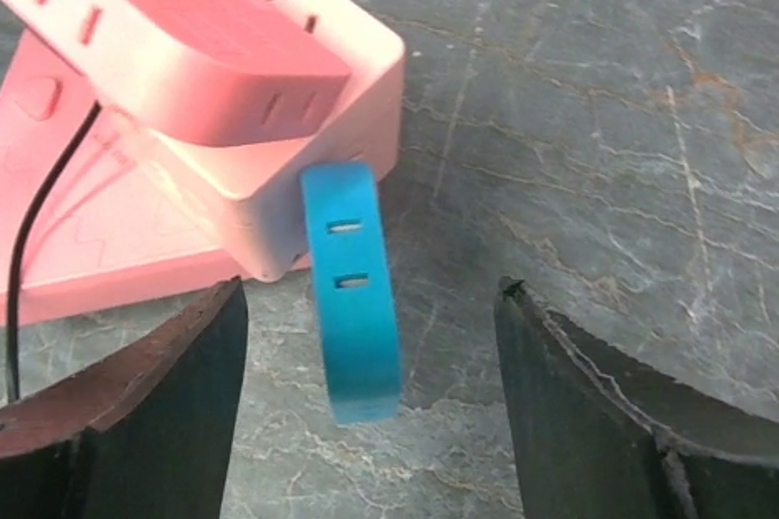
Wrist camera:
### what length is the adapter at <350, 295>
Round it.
about 6 cm

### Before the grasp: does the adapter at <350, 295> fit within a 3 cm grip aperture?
yes

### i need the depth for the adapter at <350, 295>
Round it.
about 15 cm

